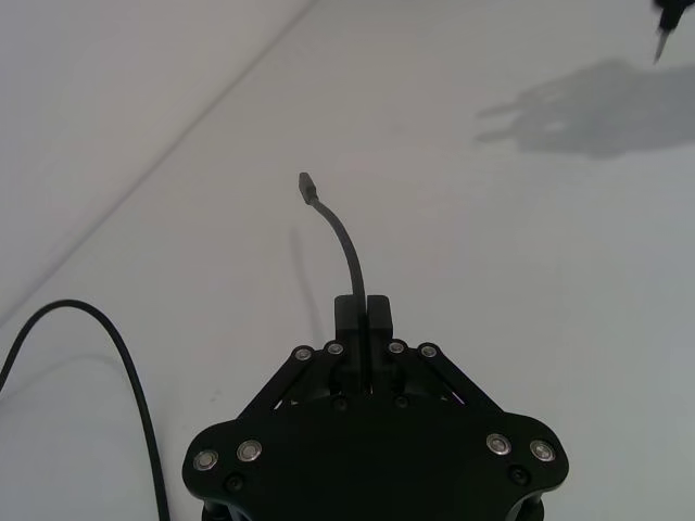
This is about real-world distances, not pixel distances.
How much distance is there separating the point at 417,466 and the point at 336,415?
0.082ft

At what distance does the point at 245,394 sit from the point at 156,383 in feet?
0.250

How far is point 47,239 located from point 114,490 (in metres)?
0.296

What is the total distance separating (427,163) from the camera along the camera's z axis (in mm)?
316

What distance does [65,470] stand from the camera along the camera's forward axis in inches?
10.48

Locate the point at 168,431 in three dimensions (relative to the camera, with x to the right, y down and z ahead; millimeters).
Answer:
(-107, 102, 256)

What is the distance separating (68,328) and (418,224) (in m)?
0.315

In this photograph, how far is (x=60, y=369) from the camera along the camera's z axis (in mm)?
337

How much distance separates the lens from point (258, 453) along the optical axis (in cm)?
10.3

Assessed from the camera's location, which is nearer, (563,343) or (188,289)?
(563,343)

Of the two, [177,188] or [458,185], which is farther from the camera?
[177,188]

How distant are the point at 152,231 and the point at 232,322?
18.7 centimetres

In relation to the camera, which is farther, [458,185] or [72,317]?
[72,317]

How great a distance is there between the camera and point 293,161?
0.397m

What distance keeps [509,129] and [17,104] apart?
1.410 feet

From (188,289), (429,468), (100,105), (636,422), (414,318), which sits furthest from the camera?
(100,105)

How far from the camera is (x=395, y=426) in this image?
10.9cm

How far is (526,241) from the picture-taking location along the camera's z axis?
24.2 centimetres

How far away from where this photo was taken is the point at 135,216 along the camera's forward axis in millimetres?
457

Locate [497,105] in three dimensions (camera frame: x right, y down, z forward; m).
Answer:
(0.116, -0.120, 0.324)

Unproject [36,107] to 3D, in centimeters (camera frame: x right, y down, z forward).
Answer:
(-29.4, -14.7, 40.1)

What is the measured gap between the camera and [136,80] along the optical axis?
480mm

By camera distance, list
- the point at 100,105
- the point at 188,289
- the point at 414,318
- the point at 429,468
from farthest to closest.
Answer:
the point at 100,105 > the point at 188,289 > the point at 414,318 > the point at 429,468
